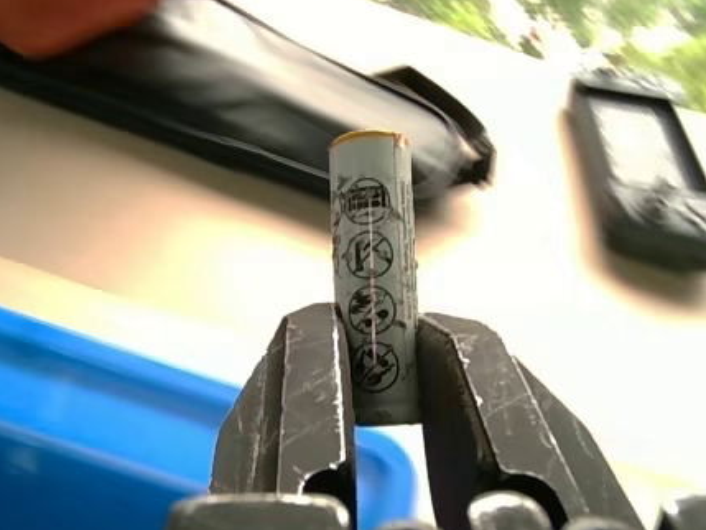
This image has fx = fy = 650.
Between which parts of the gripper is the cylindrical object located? Between its two dark fingers
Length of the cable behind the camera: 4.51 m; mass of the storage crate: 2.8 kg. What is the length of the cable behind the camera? The length of the cable behind the camera is 4.51 m.
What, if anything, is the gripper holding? The gripper is holding a grey cylindrical battery.
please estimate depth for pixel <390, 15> about 52.8 cm
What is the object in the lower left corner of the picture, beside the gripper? A blue plastic tray or bin
